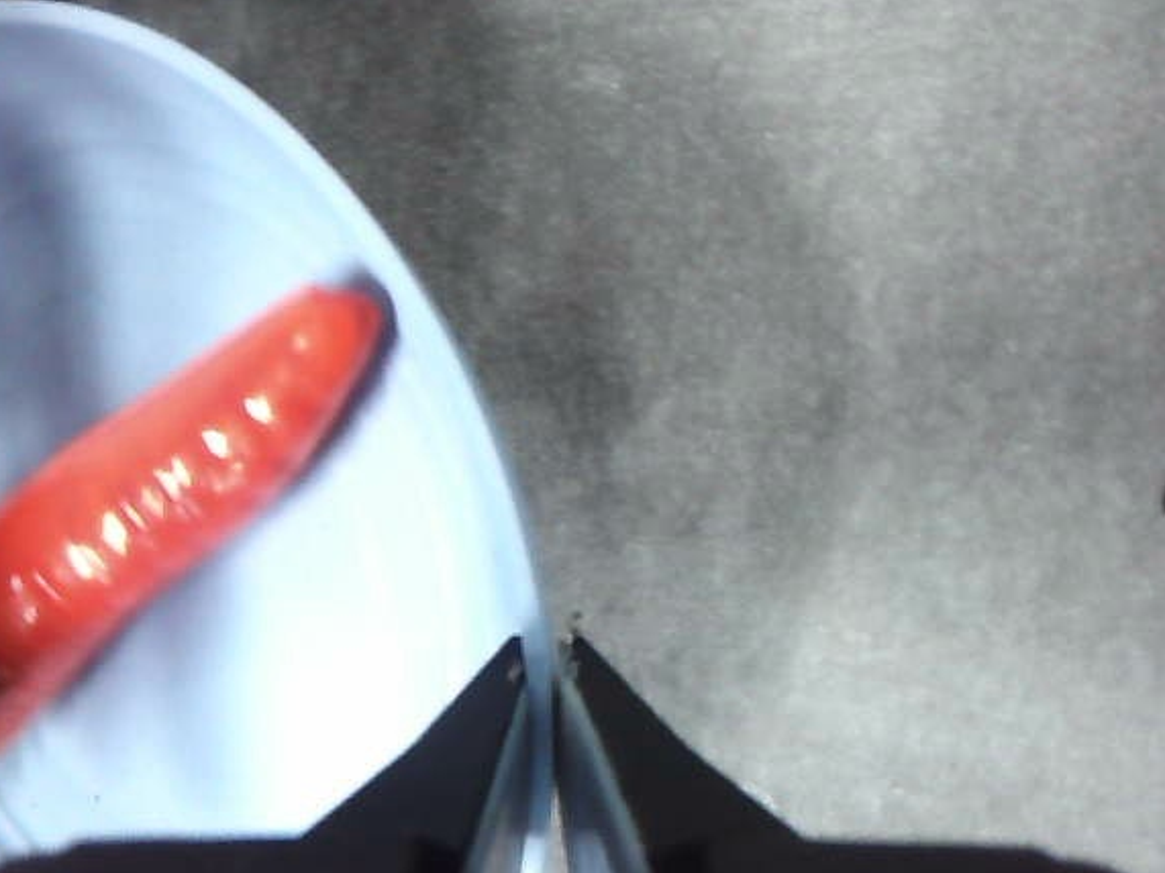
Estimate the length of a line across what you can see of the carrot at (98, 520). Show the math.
Real span ≈ 3.1 cm
Edges: (49, 459), (156, 593)
Apparent span = sqrt((156 - 49)^2 + (593 - 459)^2) = 171 px
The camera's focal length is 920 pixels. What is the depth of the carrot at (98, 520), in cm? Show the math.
Depth = focal length * real span / apparent span = 920 * 3.1 / 171 = 16.7 cm
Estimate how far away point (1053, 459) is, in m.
0.167
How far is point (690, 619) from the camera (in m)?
0.199
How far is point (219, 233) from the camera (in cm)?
15.7
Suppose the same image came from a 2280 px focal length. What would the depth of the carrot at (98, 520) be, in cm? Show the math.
Depth = focal length * real span / apparent span = 2280 * 3.1 / 171 = 41.3 cm
